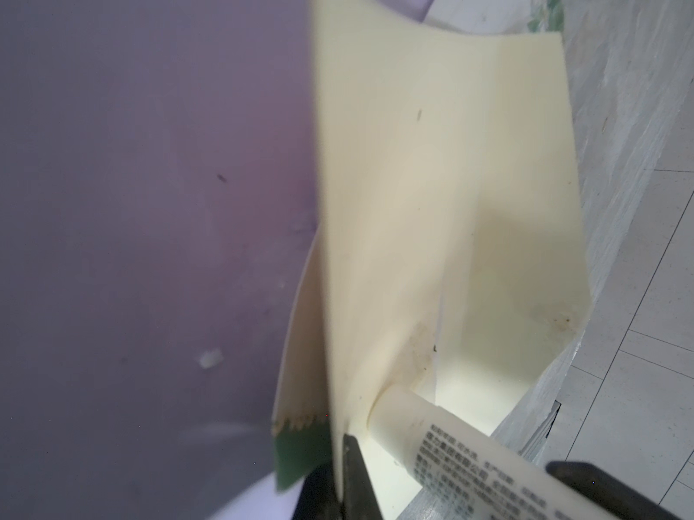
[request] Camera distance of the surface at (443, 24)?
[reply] Roughly 7.9 centimetres.
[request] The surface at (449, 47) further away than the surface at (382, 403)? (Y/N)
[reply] N.
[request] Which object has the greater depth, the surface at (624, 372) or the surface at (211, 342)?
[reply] The surface at (624, 372).
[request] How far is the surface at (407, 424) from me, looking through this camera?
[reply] Roughly 9.8 centimetres.
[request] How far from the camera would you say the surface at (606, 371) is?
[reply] Roughly 54.7 centimetres.
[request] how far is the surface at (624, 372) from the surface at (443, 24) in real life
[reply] Roughly 68.9 centimetres.
